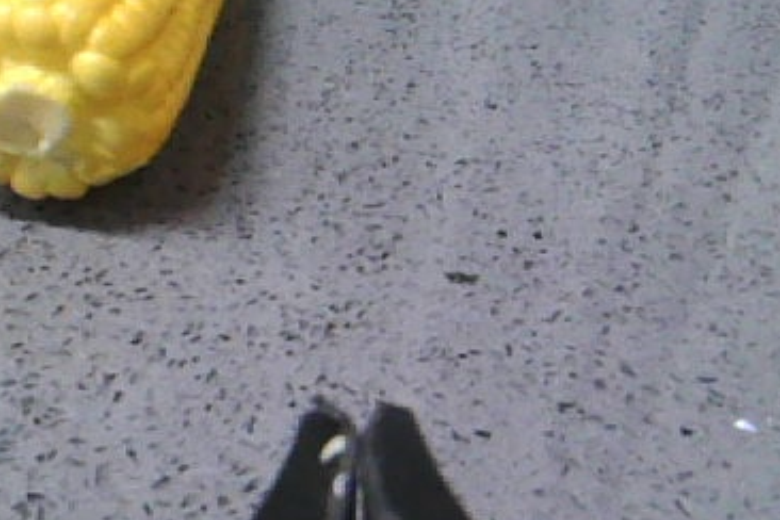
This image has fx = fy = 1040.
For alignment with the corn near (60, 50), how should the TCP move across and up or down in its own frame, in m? Move 0.052 metres left and 0.031 metres up.
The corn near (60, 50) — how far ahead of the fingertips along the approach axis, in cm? About 8.2 centimetres.
